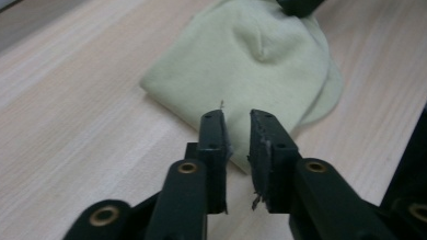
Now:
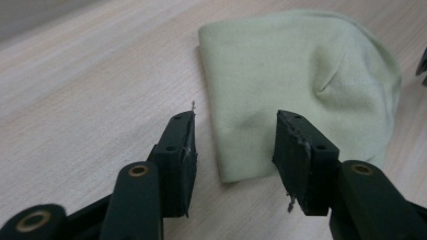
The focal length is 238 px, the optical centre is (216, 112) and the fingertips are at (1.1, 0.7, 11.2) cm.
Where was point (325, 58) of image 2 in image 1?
[245, 31]
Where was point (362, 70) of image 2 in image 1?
[275, 21]
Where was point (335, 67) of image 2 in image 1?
[257, 32]
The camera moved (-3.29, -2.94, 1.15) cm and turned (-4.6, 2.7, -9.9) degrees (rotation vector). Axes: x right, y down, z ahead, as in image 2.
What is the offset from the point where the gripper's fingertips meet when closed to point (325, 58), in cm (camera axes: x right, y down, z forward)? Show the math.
Match in image 1: (245, 31)
Lens distortion: small
Corrected for the turn = (245, 31) rotated by (4.6, -2.7, 9.9) degrees = (250, 15)
Parallax in x = 250 - 325 = -75 px
Pixels from centre = 250 - 216 = 34 px
Depth = (focal length * move right - pixels from centre * move ahead) / parallax = (238 * (-3.29) - 34 * 1.15) / (-75) = (-783.02 - 39.1) / (-75) = -822.12 / (-75) = 11.0 cm
Right of the camera = (x - centre x) * depth / focal length = (325 - 216) * 11.0 / 238 = 5.0 cm
Down from the camera = (y - centre y) * depth / focal length = (58 - 112) * 11.0 / 238 = -2.5 cm
Offset = (right, down, depth) - fingertips = (5.0, -2.5, 11.0) - (1.1, 0.7, 11.2) = (3.9, -3.2, -0.2) cm
Would closing now pinch that exact spot? no
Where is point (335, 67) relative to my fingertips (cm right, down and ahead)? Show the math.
Match in image 1: (257, 32)
Lens distortion: small
Corrected for the turn = (257, 32) rotated by (4.6, -2.7, 9.9) degrees = (262, 19)
Parallax in x = 262 - 335 = -73 px
Pixels from centre = 262 - 216 = 46 px
Depth = (focal length * move right - pixels from centre * move ahead) / parallax = (238 * (-3.29) - 46 * 1.15) / (-73) = (-783.02 - 52.9) / (-73) = -835.92 / (-73) = 11.5 cm
Right of the camera = (x - centre x) * depth / focal length = (335 - 216) * 11.5 / 238 = 5.8 cm
Down from the camera = (y - centre y) * depth / focal length = (67 - 112) * 11.5 / 238 = -2.2 cm
Offset = (right, down, depth) - fingertips = (5.8, -2.2, 11.5) - (1.1, 0.7, 11.2) = (4.7, -2.9, 0.3) cm
Would closing now pinch that exact spot? no
